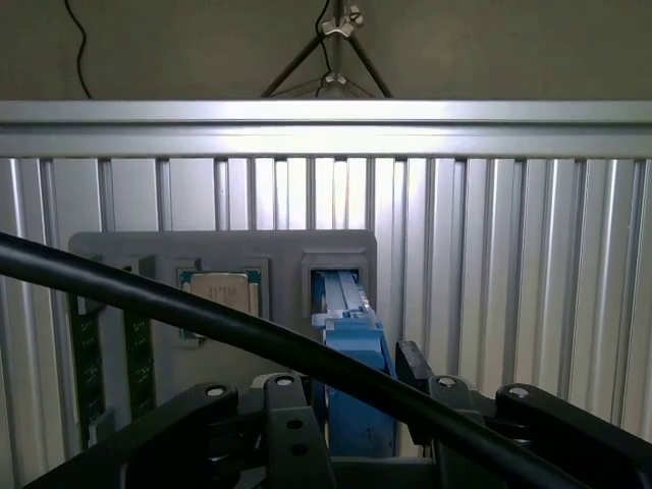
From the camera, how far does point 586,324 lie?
279mm

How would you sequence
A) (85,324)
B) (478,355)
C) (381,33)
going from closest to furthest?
(85,324)
(478,355)
(381,33)

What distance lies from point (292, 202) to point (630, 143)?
23.1cm

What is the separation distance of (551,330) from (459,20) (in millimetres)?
1103

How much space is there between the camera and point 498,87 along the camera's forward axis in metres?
1.120

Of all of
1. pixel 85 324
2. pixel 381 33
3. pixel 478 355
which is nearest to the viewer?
pixel 85 324

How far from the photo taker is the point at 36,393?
0.939 ft

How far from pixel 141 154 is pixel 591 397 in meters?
0.358

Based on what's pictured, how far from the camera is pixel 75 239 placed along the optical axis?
0.266m

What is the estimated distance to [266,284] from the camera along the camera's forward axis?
256mm

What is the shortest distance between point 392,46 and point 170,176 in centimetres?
103.1

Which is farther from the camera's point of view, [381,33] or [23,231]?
[381,33]

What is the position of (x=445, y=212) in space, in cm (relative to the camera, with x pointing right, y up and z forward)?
(8.1, 2.5, 27.0)

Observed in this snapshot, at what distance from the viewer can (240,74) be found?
1.098 metres

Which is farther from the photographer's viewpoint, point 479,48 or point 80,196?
point 479,48

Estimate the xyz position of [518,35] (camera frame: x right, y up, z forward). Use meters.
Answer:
(0.540, 0.600, 1.113)

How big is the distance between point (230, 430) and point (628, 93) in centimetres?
144.1

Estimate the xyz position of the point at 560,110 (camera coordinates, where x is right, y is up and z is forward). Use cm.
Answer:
(15.6, 9.2, 26.3)

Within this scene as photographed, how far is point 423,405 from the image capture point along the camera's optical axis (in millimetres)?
81

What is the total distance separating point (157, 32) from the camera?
3.570 ft

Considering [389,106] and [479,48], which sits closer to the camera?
[389,106]

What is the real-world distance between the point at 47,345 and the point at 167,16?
109.4 cm

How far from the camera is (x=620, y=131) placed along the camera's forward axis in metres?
0.267
